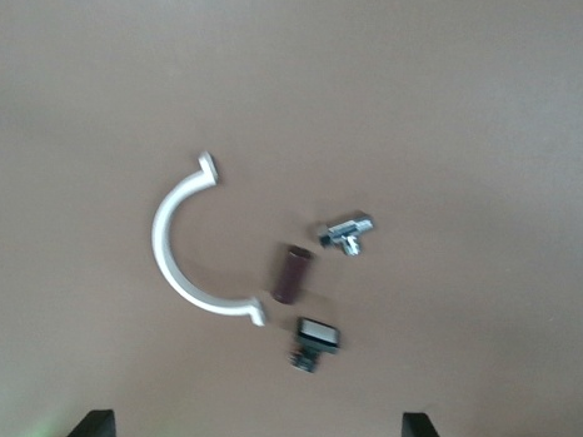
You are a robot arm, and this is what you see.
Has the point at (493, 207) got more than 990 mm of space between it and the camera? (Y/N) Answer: N
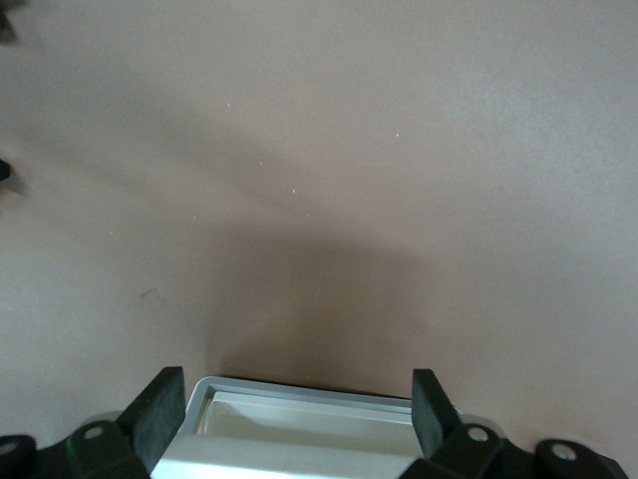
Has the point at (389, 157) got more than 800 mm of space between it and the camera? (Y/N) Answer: N
